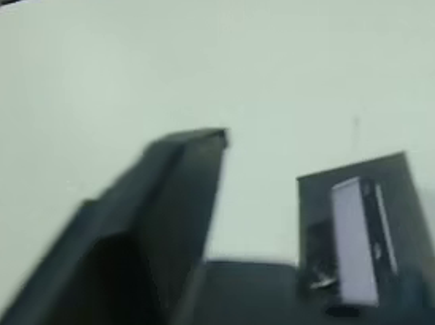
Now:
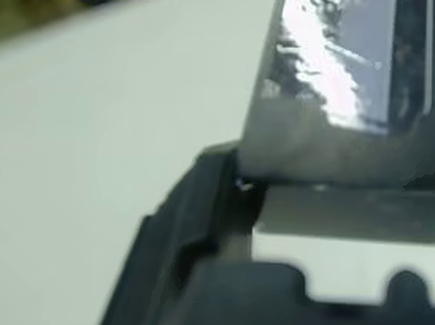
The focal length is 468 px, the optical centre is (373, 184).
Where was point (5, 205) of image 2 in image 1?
[173, 62]
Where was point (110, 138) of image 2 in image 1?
[262, 24]
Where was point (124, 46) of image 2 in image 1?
out of view
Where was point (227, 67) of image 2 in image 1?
out of view
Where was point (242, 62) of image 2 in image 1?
out of view
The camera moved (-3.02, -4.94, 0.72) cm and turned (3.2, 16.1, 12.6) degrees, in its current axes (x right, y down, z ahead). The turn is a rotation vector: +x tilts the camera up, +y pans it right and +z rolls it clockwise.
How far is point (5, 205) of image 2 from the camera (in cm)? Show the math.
Match in image 1: (173, 62)
Lens distortion: small
Without the rotation = (173, 62) rotated by (-3.2, -16.1, -12.6) degrees = (-30, 140)
Shift in y = 140 - 205 = -65 px
Pixels from centre = 140 - 184 = -44 px
Depth = (focal length * move down - pixels from centre * move ahead) / shift = (468 * (-4.94) - (-44) * 0.72) / (-65) = (-2311.92 - (-31.68)) / (-65) = -2280.24 / (-65) = 35.1 cm
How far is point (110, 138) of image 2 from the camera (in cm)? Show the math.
Match in image 1: (262, 24)
Lens distortion: small
Without the rotation = (262, 24) rotated by (-3.2, -16.1, -12.6) degrees = (78, 81)
Shift in y = 81 - 138 = -57 px
Pixels from centre = 81 - 184 = -103 px
Depth = (focal length * move down - pixels from centre * move ahead) / shift = (468 * (-4.94) - (-103) * 0.72) / (-57) = (-2311.92 - (-74.16)) / (-57) = -2237.76 / (-57) = 39.3 cm
